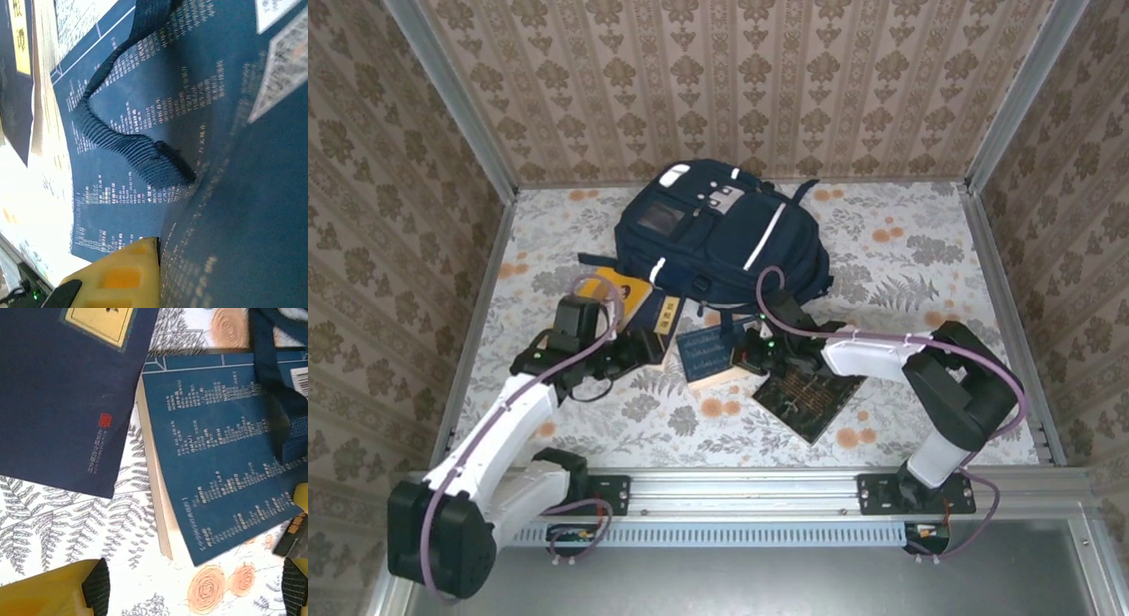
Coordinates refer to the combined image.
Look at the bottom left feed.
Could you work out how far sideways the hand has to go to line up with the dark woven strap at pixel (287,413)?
right by 6.4 centimetres
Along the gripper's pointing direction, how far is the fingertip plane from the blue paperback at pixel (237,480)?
12.2 centimetres
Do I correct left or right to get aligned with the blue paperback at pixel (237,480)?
right
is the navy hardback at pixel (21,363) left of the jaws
yes
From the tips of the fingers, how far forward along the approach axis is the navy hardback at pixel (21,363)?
7.9 centimetres
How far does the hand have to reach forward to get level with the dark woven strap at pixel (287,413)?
14.1 centimetres
